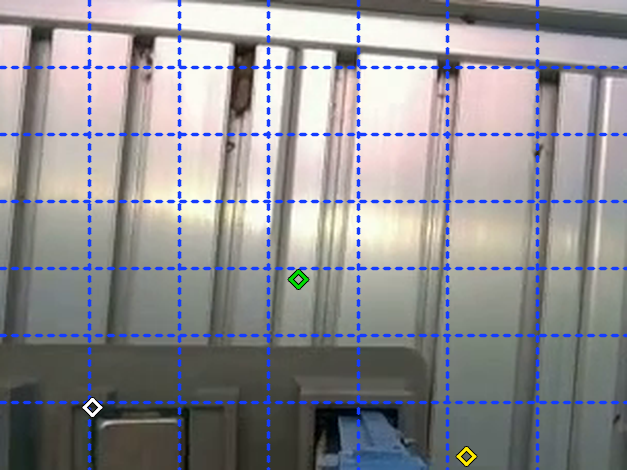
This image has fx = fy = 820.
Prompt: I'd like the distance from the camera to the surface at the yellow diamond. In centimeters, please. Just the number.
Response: 30.9

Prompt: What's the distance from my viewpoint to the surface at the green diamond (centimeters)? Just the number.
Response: 31.7

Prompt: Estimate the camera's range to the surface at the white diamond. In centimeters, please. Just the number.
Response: 29.6

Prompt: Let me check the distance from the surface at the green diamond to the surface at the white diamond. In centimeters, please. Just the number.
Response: 9.0

